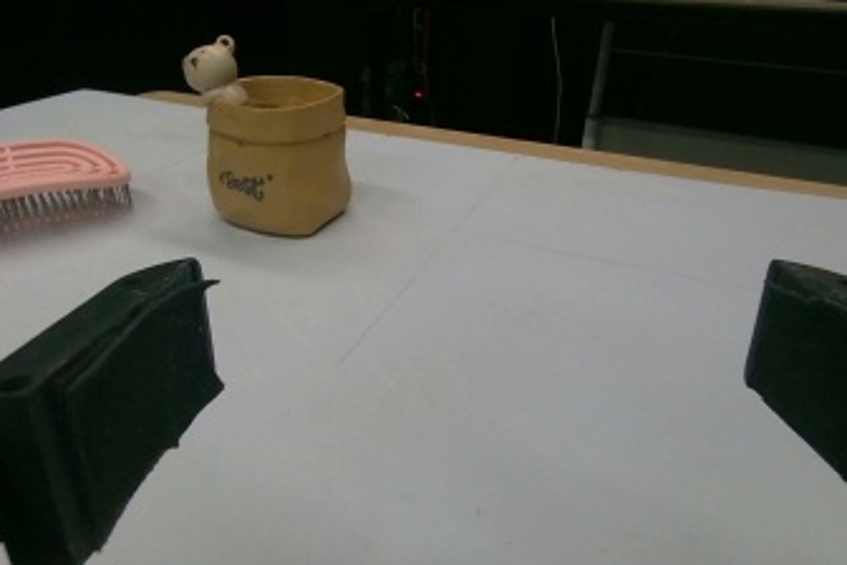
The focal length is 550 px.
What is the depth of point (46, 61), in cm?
122.9
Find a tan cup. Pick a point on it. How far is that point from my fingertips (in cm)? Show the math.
Where the fingertips would meet: at (475, 294), depth ≈ 11.2 cm
Tan cup: at (278, 180), depth ≈ 30.1 cm
Ahead = object depth − fingertip depth = 30.1 − 11.2 = 18.9 cm
Right of the fingertips ≈ -9.3 cm
Down from the fingertips ≈ -5.1 cm
Distance = √(ahead² + right² + down²) = √(18.9² + (-9.3)² + (-5.1)²) = 21.7 cm
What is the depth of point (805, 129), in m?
1.48
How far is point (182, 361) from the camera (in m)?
0.08
